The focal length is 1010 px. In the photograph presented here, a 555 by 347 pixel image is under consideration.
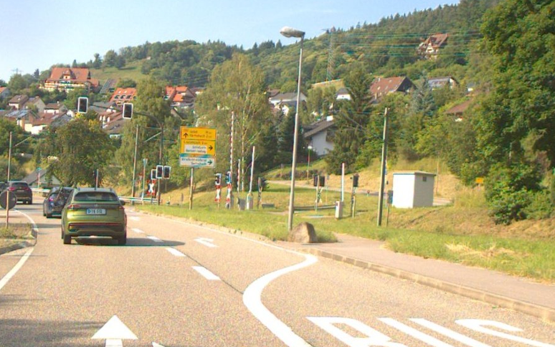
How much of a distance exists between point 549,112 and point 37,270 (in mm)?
40640

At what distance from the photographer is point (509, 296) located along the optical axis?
1517 cm

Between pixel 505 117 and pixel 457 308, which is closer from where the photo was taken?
pixel 457 308

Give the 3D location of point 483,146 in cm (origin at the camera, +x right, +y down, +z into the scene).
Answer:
(1244, -159, 6277)

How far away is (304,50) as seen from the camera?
33705 mm

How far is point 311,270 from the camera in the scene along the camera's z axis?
2081cm

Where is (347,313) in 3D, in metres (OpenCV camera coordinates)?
(0.92, 1.77, 13.55)

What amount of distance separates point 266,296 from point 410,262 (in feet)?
26.2

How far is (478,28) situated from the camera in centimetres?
6274

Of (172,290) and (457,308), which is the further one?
(172,290)

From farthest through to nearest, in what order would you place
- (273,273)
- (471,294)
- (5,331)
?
(273,273), (471,294), (5,331)

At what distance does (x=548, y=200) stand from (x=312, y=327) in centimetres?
4809

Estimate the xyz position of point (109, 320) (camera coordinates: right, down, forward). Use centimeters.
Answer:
(-202, 169, 1200)

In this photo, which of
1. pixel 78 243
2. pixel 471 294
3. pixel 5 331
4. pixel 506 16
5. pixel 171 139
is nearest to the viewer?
pixel 5 331

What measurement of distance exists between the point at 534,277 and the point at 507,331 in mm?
6899

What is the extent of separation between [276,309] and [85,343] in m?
4.11

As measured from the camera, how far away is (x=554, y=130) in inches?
2343

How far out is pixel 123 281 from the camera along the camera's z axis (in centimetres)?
1709

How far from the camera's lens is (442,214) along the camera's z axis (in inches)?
2685

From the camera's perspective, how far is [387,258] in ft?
77.9

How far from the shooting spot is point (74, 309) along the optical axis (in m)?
13.0

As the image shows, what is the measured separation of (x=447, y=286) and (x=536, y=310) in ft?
10.8

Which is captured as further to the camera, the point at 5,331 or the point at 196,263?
the point at 196,263
